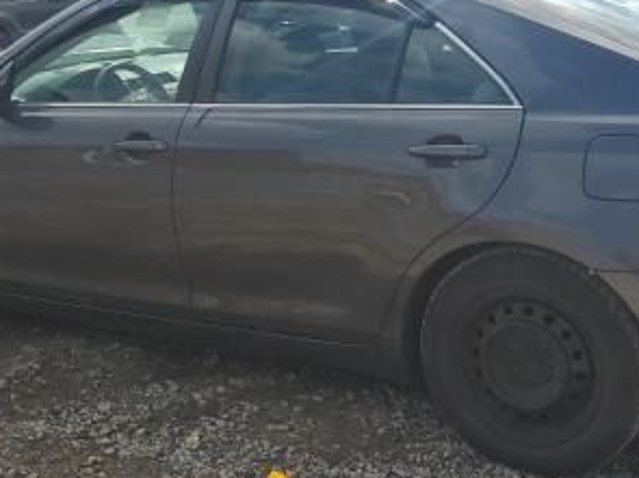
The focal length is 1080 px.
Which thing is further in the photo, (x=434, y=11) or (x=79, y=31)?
(x=79, y=31)

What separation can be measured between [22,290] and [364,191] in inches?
67.8

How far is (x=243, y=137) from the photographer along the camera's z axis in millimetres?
3630

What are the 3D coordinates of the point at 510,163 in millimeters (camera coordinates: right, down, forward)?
(549, -218, 3088)

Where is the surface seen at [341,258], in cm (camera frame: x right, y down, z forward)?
(7, 6, 347)

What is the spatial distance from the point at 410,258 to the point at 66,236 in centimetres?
149

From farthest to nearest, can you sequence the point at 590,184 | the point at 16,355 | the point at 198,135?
the point at 16,355, the point at 198,135, the point at 590,184

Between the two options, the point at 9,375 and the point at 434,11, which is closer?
the point at 434,11

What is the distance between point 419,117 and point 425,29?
30cm

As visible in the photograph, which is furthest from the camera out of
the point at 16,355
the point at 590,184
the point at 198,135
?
the point at 16,355

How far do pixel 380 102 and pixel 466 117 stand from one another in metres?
0.32

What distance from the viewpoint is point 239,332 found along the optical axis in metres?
3.83

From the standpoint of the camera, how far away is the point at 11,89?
170 inches

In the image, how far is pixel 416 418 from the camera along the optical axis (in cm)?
379

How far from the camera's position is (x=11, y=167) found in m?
4.25

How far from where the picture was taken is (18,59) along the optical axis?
433 cm

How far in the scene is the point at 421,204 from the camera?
3.25 m

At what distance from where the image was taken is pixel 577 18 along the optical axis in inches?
127

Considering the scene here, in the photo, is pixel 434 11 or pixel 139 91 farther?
pixel 139 91

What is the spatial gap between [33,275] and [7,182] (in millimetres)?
377

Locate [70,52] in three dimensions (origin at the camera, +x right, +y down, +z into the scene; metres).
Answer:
(-0.97, -0.73, 4.28)

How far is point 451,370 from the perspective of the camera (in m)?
3.37

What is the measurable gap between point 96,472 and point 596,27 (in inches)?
84.1
